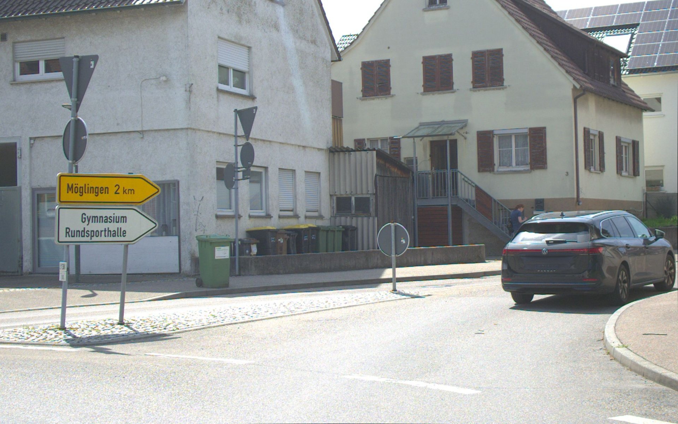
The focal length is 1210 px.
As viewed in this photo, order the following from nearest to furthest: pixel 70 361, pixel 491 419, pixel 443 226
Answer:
1. pixel 491 419
2. pixel 70 361
3. pixel 443 226

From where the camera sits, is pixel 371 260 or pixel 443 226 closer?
pixel 371 260

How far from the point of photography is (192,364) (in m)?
12.5

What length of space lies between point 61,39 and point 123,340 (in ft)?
50.5

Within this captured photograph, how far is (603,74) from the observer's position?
40580mm

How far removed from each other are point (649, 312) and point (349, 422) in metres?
8.63

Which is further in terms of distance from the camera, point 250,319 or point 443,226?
point 443,226

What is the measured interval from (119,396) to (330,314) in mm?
8415

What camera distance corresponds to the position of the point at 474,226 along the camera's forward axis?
39.5 m

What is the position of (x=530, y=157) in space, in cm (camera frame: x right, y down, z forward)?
(627, -163, 3907)

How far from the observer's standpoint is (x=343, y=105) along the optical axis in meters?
36.8

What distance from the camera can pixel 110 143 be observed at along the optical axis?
28.7 meters

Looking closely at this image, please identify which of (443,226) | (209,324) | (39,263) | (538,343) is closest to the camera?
(538,343)

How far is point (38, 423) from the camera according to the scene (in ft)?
28.5

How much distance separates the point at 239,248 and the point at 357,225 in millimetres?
11708

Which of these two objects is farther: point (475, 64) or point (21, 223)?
point (475, 64)

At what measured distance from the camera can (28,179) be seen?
35.2m

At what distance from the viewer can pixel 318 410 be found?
9.46m

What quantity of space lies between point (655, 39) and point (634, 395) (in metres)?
41.6

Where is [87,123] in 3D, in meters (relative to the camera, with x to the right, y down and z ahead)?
(-5.94, -1.99, 28.89)

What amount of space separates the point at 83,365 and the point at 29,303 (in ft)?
32.9

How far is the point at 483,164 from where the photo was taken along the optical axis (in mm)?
39415

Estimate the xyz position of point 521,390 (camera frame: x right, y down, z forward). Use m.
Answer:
(1.62, 1.60, 10.66)
